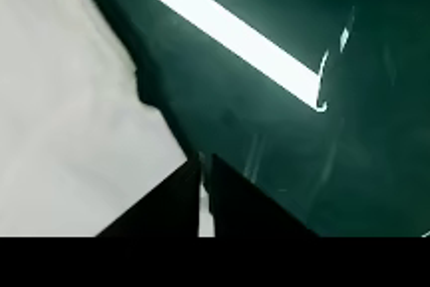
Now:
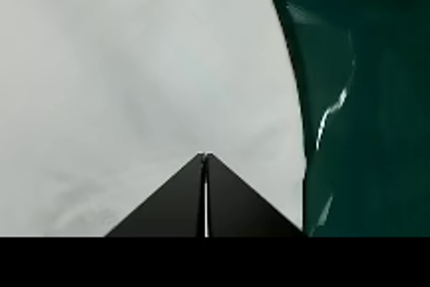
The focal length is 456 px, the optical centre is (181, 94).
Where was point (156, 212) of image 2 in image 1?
on the gripper
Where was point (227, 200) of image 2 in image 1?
on the gripper
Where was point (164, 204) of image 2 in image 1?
on the gripper
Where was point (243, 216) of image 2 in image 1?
on the gripper
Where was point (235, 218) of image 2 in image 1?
on the gripper
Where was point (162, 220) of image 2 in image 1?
on the gripper
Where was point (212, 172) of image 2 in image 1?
on the gripper
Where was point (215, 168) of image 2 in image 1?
on the gripper
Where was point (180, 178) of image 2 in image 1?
on the gripper
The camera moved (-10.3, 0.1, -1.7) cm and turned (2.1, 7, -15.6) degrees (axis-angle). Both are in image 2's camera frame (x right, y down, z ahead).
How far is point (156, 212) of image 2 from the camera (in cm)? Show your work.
In image 1: it moves with the camera, so can't triangulate
Estimated depth ≈ 14.0 cm
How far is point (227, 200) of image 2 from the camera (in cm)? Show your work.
In image 1: it moves with the camera, so can't triangulate
Estimated depth ≈ 14.8 cm
